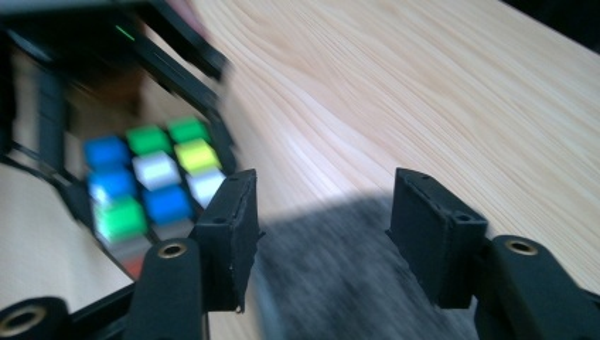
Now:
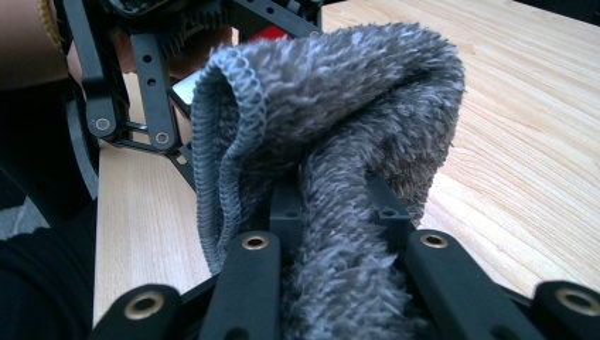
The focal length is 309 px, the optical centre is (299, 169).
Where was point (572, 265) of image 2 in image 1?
hidden
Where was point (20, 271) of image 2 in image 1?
out of view
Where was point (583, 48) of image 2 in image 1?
[486, 22]
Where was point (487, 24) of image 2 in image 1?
out of view
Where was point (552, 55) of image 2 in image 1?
[461, 25]
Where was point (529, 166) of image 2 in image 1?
[422, 121]
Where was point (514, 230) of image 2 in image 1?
hidden
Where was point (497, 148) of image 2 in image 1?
[399, 103]
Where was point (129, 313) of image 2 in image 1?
on the gripper
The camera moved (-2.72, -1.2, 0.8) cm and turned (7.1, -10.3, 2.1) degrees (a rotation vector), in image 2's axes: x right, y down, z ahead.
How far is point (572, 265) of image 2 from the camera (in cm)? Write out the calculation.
Same point in image 1: hidden, so can't triangulate
Depth by eye ≈ 17.9 cm
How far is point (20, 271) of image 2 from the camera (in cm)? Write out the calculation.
Same point in image 1: out of view, so can't triangulate
Depth by eye ≈ 24.0 cm
